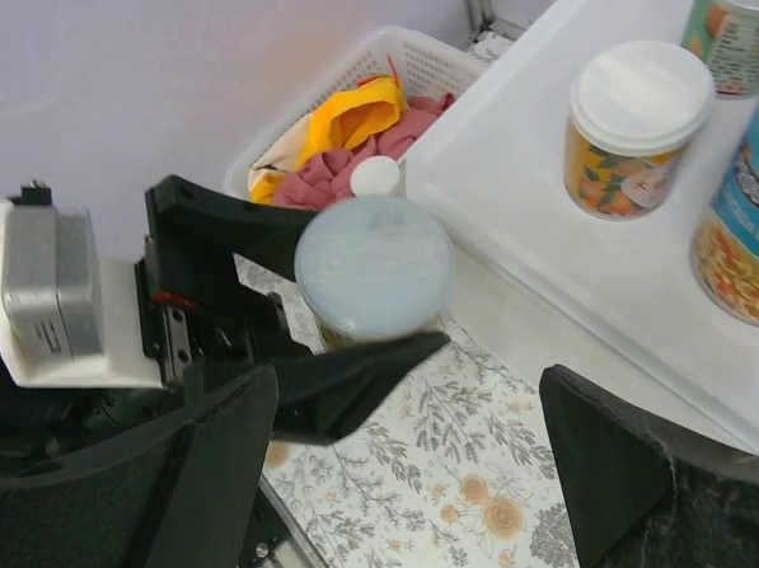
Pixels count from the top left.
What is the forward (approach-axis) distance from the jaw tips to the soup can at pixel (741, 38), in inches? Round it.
8in
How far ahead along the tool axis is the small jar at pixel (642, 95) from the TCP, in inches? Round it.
6in
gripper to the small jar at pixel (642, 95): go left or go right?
Right
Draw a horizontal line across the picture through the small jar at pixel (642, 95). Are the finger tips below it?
Yes
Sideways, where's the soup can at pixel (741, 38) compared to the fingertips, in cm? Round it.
Right by 18cm
